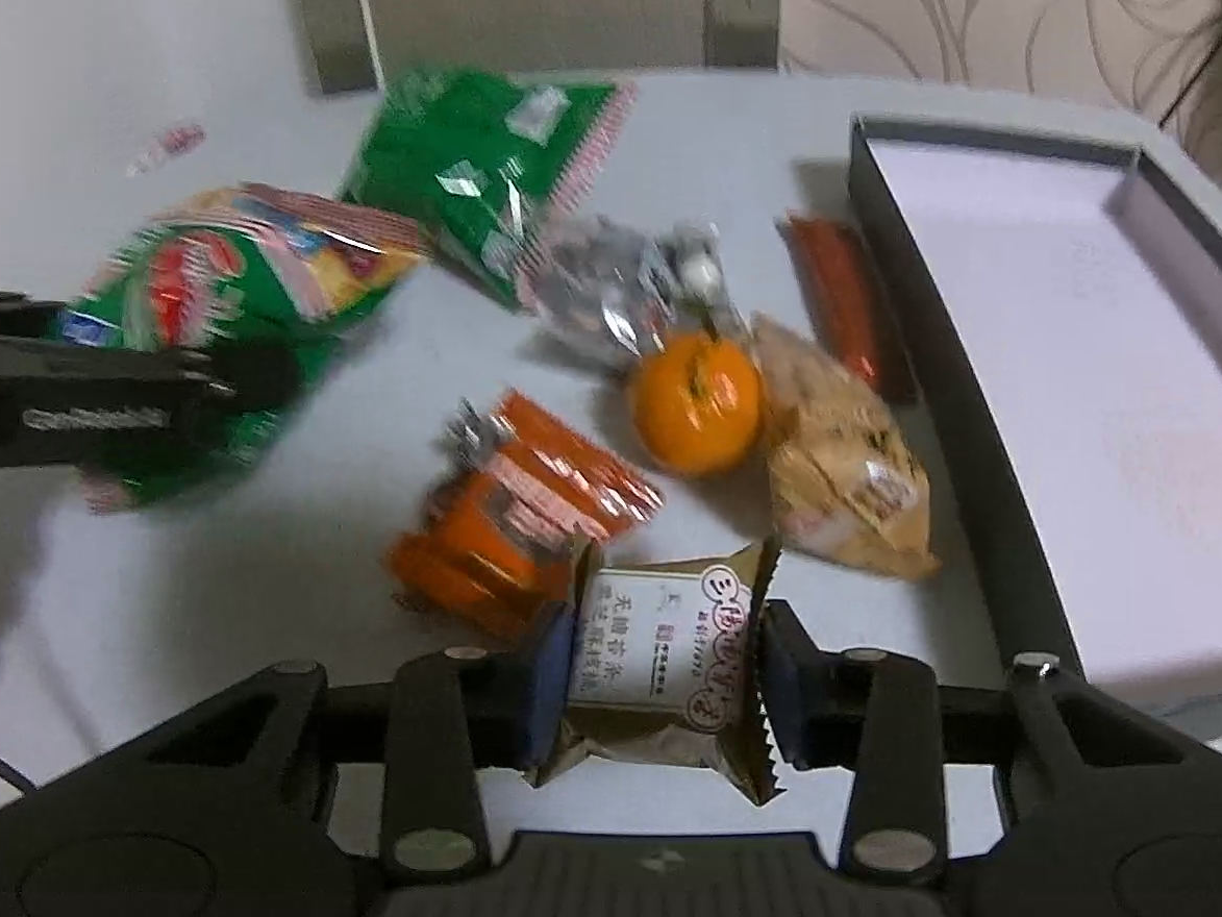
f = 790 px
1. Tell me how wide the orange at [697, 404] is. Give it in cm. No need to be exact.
4 centimetres
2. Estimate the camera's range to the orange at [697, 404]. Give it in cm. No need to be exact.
23 centimetres
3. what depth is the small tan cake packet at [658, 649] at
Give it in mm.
135 millimetres
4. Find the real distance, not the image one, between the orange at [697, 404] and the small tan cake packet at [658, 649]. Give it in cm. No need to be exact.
11 centimetres
